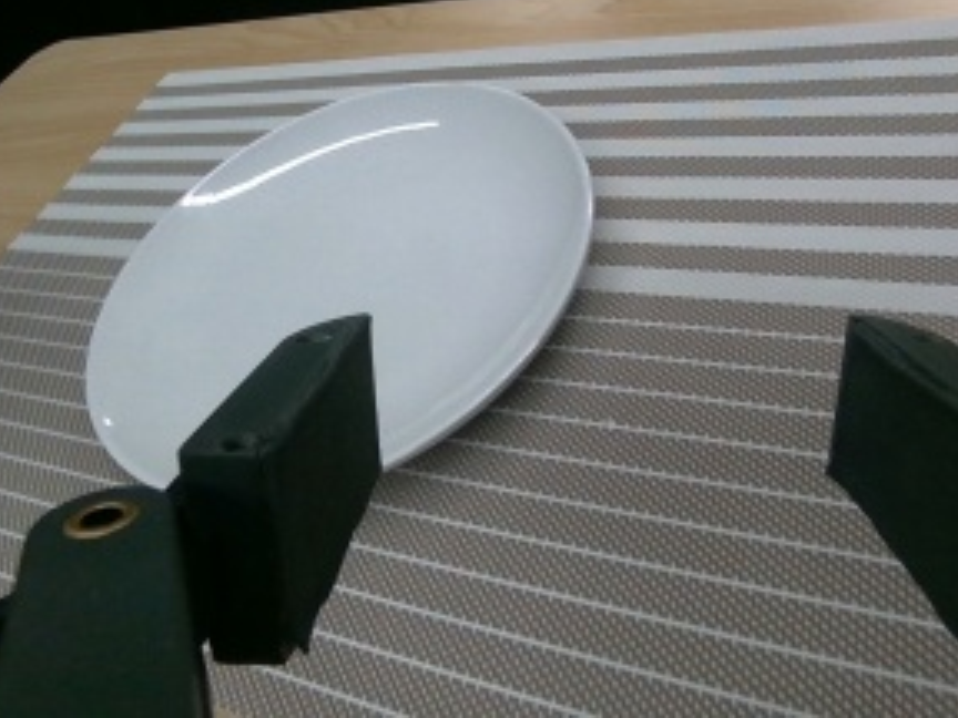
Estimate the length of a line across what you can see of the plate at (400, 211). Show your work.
Real span ≈ 19.4 cm
Opposite edges: (108, 450), (573, 140)
Span in the image = sqrt((573 - 108)^2 + (450 - 140)^2) = 559 px
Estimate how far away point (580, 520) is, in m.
0.20
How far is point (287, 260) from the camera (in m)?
0.30
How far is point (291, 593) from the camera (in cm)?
7.2
